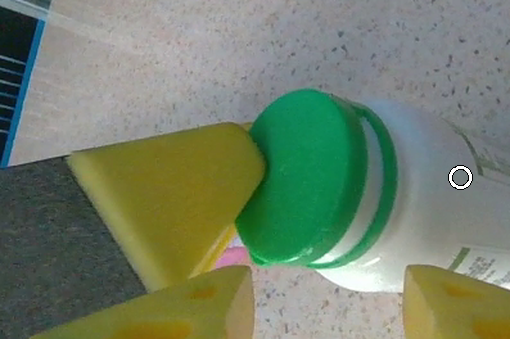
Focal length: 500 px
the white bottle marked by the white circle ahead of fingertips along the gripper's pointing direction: 3.2 cm
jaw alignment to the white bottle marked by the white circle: 3.2 cm right, 0.3 cm up
